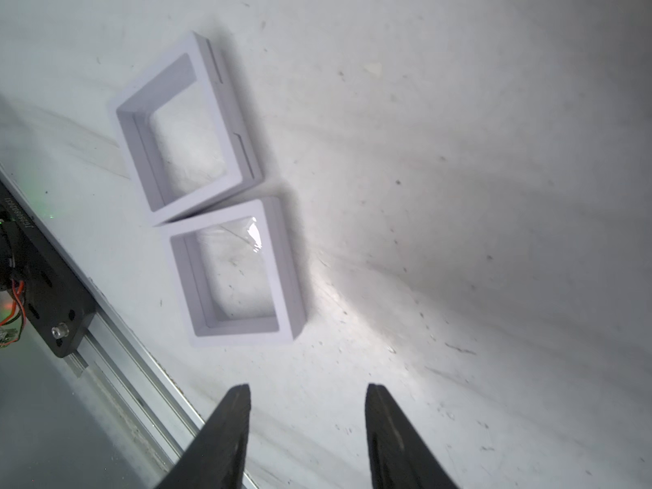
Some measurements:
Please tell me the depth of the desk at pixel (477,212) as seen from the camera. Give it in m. ~0.117 metres
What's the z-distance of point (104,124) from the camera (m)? ~0.167 metres
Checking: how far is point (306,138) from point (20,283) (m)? ~0.253 metres
